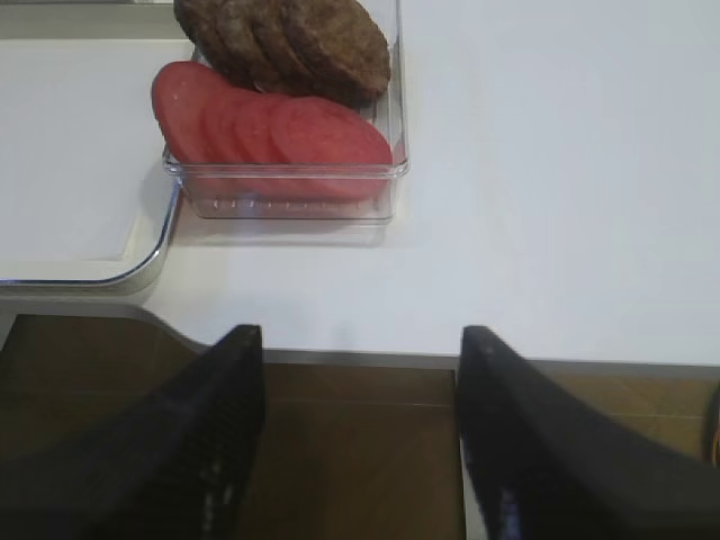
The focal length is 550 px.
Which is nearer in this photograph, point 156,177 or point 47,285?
point 47,285

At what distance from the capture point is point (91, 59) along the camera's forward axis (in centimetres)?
41.5

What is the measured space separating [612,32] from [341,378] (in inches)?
32.51

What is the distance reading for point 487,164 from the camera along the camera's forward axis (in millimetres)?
359

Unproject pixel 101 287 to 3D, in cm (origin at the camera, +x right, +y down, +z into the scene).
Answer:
(-13.4, 1.8, 28.4)

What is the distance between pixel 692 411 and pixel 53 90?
3.943 ft

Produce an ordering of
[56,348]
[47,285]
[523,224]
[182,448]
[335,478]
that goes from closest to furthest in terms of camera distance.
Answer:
[182,448]
[47,285]
[523,224]
[335,478]
[56,348]

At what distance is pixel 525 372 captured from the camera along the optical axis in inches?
3.79

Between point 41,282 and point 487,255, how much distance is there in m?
0.240

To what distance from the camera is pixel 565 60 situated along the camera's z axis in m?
0.421

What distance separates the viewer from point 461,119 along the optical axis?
1.254 feet

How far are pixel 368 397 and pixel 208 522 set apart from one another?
103.1cm

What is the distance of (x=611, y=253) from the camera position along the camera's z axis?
323mm

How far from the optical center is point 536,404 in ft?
0.277

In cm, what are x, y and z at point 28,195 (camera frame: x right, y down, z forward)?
(-20.6, -3.6, 34.1)

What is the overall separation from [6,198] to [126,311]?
0.119 meters

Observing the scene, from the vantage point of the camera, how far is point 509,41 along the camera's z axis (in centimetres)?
43.2

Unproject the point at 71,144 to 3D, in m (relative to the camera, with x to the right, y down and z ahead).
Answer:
(-0.192, -0.071, 0.365)

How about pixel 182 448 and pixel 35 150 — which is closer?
pixel 182 448

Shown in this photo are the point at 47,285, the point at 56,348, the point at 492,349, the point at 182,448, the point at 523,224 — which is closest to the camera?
the point at 182,448

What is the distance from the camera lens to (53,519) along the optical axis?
0.159ft

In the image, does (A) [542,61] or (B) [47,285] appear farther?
(A) [542,61]

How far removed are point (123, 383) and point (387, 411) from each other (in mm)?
528
